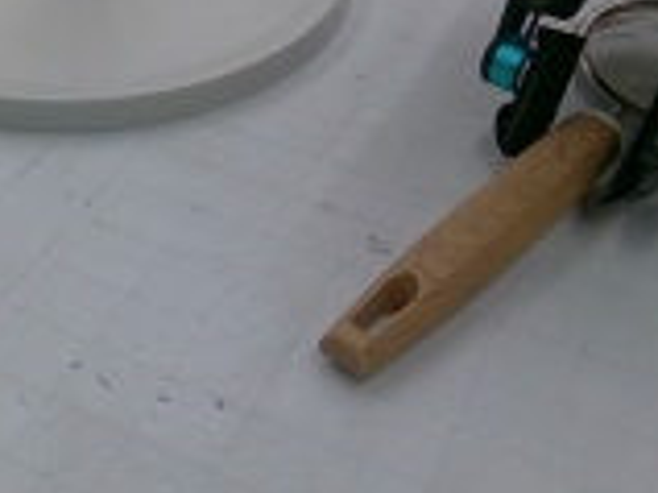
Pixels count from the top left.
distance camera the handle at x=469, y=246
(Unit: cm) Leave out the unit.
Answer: 25.2
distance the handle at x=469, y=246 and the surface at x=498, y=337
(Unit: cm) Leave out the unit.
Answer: 2.6
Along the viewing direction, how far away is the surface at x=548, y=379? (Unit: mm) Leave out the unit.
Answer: 244
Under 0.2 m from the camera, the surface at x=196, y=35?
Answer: no
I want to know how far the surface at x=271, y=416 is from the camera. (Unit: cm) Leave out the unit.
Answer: 22.5
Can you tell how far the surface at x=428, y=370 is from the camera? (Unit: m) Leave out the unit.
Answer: 0.242
